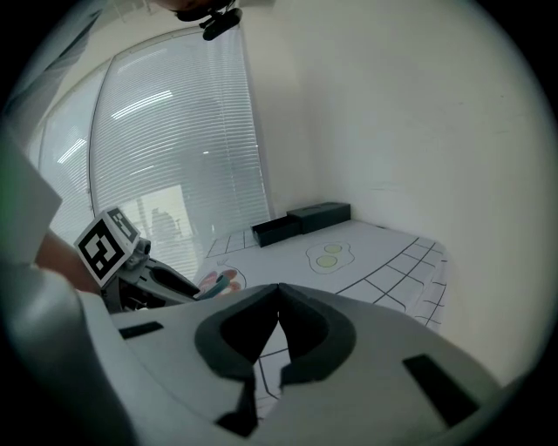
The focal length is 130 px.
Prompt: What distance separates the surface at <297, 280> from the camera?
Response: 24.3 cm.

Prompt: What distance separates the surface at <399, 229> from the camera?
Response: 31.9 cm.

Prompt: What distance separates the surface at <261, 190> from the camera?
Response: 64.6 cm.

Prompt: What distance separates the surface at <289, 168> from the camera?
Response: 64.1 cm.

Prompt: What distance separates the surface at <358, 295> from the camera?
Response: 17.3 cm.

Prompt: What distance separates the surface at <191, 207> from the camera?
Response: 56.8 cm.

